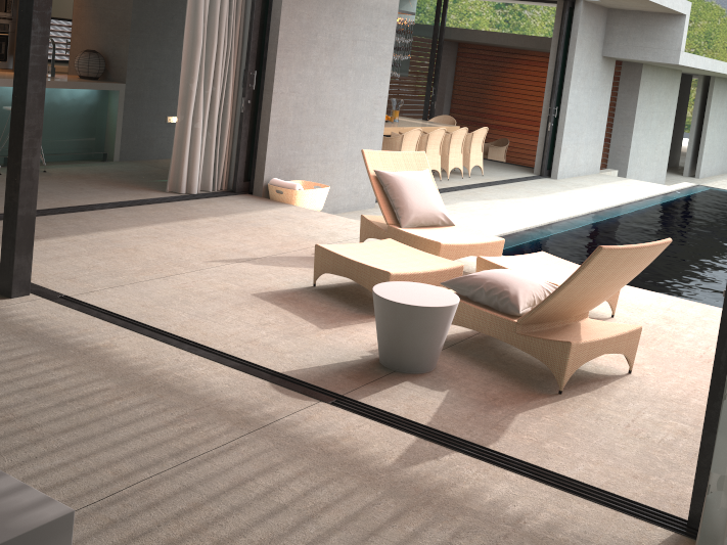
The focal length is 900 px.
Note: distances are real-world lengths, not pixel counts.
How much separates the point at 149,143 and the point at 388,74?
298 centimetres

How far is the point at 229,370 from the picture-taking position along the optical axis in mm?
4602

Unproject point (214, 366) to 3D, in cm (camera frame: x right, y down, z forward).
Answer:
(-74, 46, 463)

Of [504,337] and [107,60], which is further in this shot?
[107,60]

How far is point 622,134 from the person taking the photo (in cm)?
1959

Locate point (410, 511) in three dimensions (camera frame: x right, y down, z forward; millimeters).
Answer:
(176, 865, 3442)

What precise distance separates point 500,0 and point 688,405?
48.7ft

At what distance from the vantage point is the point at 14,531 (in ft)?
8.59

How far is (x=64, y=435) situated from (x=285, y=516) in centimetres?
103

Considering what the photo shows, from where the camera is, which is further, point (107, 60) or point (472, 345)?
point (107, 60)

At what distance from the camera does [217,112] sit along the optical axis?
906cm

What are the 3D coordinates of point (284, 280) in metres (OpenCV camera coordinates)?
(-0.54, 0.05, 6.40)

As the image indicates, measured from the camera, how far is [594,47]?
16422 millimetres

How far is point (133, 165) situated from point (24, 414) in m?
6.86

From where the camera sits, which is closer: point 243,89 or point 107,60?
point 243,89

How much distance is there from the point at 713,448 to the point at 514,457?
2.83ft

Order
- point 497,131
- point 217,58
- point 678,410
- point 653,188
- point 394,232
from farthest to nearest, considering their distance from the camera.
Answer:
point 497,131 → point 653,188 → point 217,58 → point 394,232 → point 678,410

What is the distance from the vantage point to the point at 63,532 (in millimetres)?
2738

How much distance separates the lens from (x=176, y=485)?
346 centimetres

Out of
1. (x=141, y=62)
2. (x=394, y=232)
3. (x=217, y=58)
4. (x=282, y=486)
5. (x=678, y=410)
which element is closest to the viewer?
(x=282, y=486)

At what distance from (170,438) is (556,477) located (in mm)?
1586

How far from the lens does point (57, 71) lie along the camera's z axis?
1195cm

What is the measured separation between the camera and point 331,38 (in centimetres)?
975
